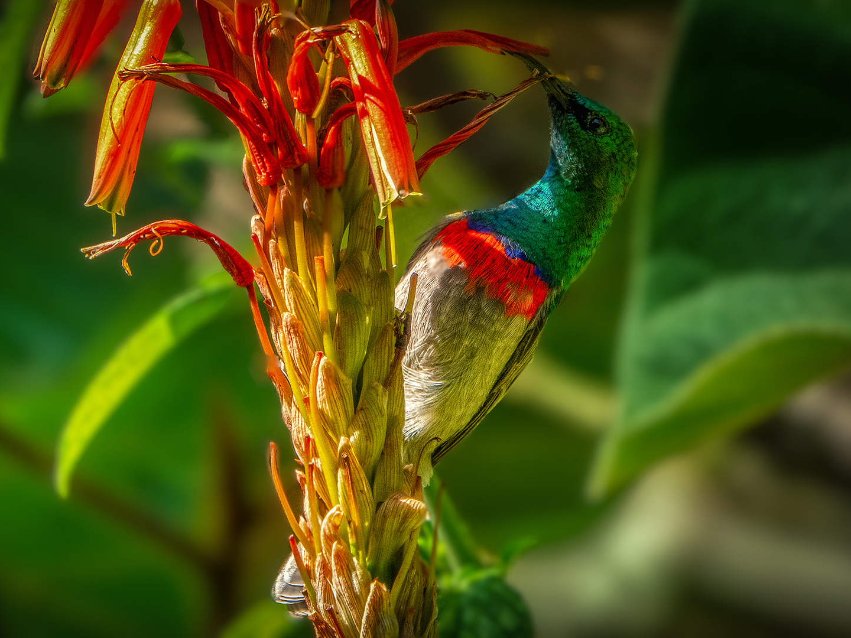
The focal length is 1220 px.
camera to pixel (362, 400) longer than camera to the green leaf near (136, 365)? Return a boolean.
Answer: false
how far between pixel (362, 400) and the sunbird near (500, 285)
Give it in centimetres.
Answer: 4 centimetres
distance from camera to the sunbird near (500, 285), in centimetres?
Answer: 22 centimetres
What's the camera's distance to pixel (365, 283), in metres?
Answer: 0.20 metres
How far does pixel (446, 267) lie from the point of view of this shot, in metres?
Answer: 0.22 metres
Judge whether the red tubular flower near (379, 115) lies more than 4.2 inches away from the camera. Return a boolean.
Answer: true
